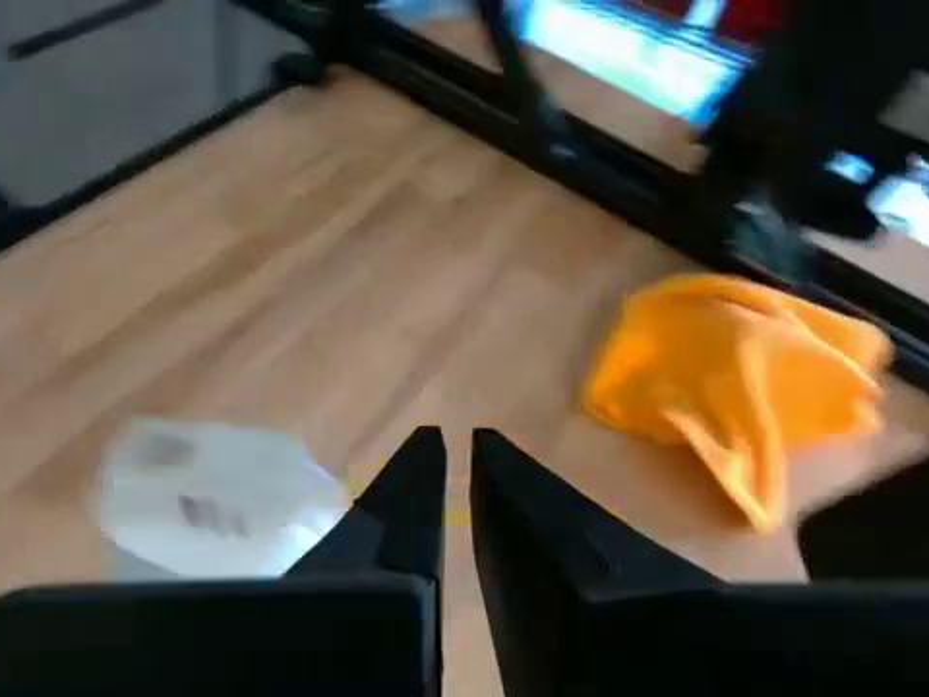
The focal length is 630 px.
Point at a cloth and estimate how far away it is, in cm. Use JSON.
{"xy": [734, 374], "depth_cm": 39.1}
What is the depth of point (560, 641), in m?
0.06
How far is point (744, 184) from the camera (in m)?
0.47
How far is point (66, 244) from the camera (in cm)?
42.3
